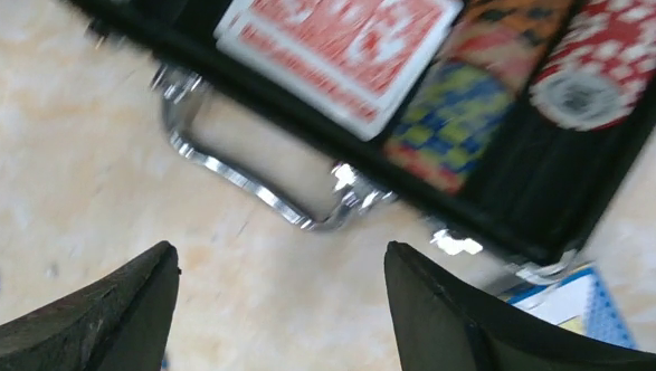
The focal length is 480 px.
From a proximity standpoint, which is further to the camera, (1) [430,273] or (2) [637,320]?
(2) [637,320]

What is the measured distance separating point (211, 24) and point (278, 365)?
0.179m

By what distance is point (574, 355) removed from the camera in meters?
0.065

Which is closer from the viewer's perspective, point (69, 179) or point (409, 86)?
point (409, 86)

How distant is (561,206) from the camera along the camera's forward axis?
22.6 centimetres

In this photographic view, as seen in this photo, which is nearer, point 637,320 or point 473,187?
point 473,187

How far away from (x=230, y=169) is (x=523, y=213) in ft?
0.477

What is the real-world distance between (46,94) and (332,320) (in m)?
0.206

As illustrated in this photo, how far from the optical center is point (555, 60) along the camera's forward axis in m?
0.220

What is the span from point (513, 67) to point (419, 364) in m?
0.145

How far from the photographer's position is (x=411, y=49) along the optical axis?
22.8cm

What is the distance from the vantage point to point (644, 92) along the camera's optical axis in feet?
0.704

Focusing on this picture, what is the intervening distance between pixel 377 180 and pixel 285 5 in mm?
96

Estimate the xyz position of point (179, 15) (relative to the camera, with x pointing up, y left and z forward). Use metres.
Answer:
(0.086, 0.075, 0.238)

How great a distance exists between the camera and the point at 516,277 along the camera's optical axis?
247 mm

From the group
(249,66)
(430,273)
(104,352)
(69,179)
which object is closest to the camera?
(104,352)

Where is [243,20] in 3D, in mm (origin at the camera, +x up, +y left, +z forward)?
(80, 42, 233)

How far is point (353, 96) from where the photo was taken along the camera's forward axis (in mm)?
228

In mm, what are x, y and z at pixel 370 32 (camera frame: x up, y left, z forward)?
(72, -20, 229)

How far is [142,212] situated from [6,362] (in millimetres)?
212

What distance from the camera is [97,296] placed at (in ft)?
0.308

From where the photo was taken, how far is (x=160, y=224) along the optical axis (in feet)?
0.853

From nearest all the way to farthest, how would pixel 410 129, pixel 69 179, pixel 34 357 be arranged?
pixel 34 357 < pixel 410 129 < pixel 69 179
